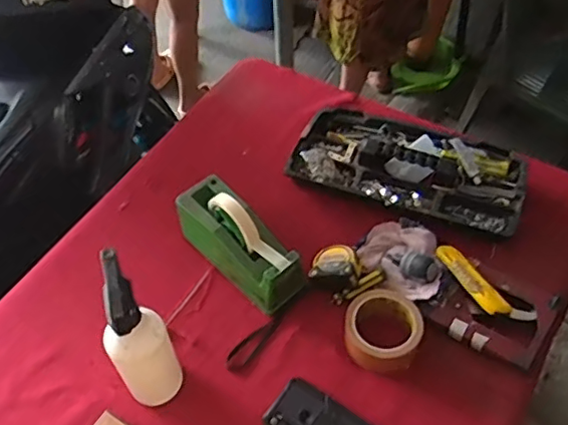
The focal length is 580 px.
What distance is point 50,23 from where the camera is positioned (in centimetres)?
116.3

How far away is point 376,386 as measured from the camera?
29.69 inches

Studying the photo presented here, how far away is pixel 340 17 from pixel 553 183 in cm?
100.8

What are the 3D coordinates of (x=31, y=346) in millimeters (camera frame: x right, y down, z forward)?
(-362, 192, 828)

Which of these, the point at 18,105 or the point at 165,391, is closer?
the point at 165,391

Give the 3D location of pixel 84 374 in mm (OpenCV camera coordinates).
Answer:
(-273, 222, 793)

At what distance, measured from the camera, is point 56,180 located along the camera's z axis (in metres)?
1.222

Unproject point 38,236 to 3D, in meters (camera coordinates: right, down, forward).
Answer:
(-0.519, 0.050, 1.221)

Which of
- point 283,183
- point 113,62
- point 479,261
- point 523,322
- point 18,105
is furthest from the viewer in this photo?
point 113,62

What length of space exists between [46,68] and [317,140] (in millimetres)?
586

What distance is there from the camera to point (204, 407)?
0.751 metres

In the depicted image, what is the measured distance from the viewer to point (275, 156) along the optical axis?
100.2 centimetres

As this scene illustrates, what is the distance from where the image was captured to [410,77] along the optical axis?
2.177 m

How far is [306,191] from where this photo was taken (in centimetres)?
96.8

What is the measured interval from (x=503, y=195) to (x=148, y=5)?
1.437m

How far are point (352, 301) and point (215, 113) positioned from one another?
437 mm

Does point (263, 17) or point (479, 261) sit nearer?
point (479, 261)

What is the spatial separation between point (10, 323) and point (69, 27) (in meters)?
0.648

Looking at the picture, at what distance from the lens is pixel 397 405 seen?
28.93 inches

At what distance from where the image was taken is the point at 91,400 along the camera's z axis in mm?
764

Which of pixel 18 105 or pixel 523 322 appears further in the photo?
pixel 18 105

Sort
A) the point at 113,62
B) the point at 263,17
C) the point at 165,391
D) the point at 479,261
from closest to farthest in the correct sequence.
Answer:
the point at 165,391 → the point at 479,261 → the point at 113,62 → the point at 263,17

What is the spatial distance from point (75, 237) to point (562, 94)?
142.7cm
